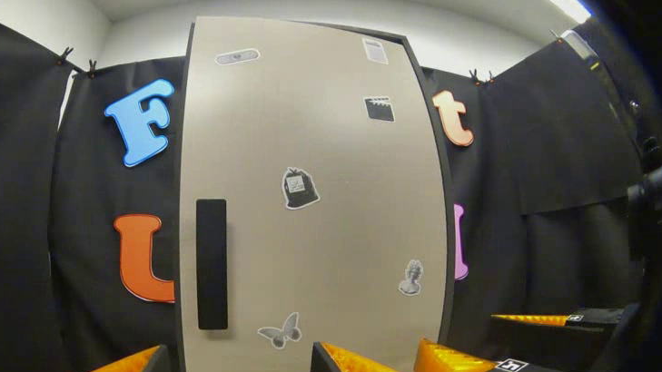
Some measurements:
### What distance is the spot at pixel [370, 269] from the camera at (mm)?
325 mm

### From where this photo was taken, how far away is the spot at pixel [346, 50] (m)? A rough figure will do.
0.41 m

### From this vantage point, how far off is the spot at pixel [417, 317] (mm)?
329 mm

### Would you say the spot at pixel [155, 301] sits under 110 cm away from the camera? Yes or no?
yes

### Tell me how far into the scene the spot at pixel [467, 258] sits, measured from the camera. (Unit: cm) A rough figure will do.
92 cm

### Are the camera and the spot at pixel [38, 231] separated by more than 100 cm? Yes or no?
no

